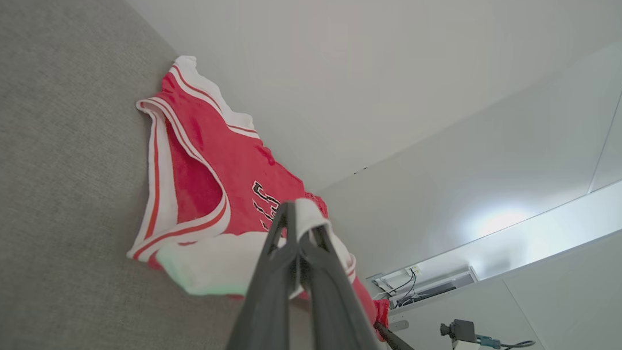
> Farther one, the surface at <455, 83> or the surface at <459, 34>?
the surface at <455, 83>
> For the log: distance between the surface at <459, 34> and the surface at <455, 83>? Round it.
12 centimeters
> How much farther than the surface at <101, 252> is the surface at <117, 18> from the camera? Round it.
11 centimeters
> If I'm looking through this camera, how far away is the surface at <38, 327>? Round it.
13 centimeters
> So how far away from us is the surface at <263, 39> in this picture? Round it.
54 centimeters
